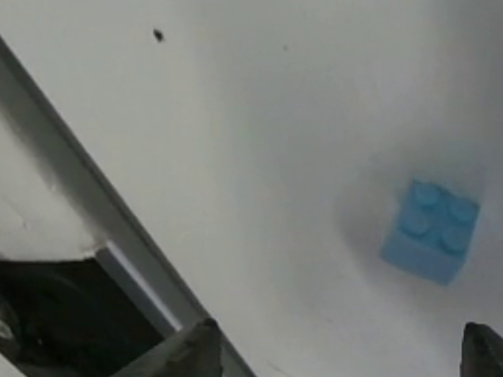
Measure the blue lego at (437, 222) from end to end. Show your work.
Physical size ≈ 1.9 cm
Edge pixels: (414, 273), (451, 193)
Size in pixels = sqrt((451 - 414)^2 + (273 - 193)^2) = 88 px
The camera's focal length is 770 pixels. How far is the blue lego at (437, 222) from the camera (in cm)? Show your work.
Depth = focal length * physical size / size in pixels = 770 * 1.9 / 88 = 16.6 cm
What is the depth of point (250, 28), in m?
0.144
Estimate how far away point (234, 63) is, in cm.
15.2
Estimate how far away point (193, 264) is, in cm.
21.2
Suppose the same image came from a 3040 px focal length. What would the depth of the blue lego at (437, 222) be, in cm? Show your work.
Depth = focal length * physical size / size in pixels = 3040 * 1.9 / 88 = 65.6 cm
